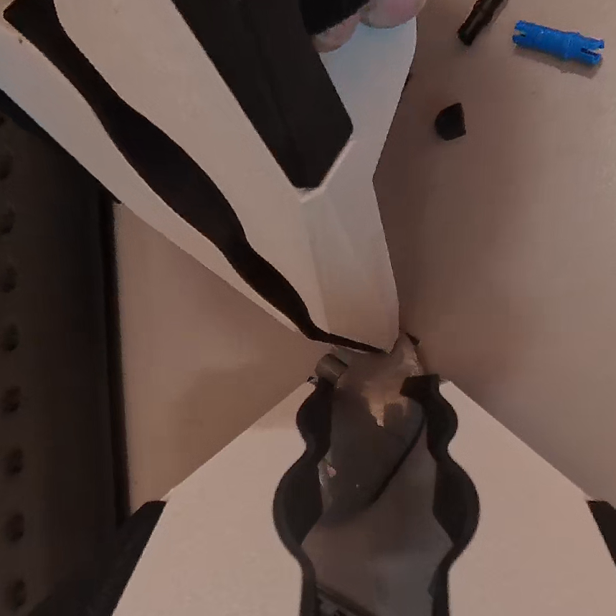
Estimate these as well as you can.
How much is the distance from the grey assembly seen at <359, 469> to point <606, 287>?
About 0.078 meters.

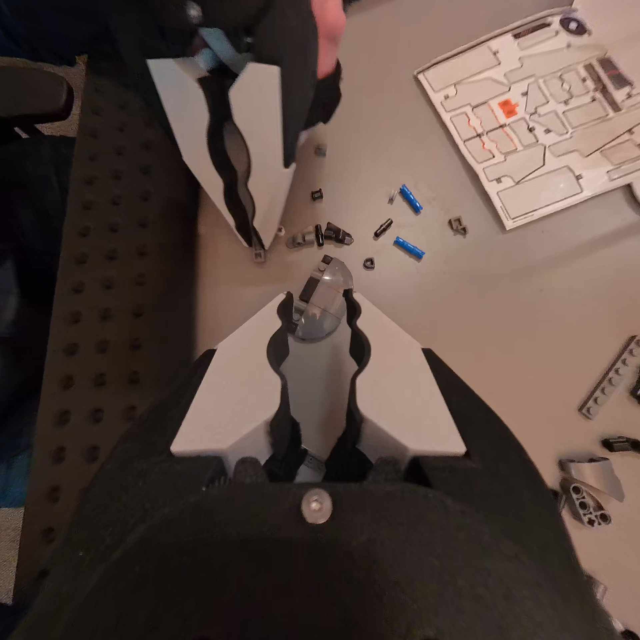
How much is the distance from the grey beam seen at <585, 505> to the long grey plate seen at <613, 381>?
About 0.076 meters.

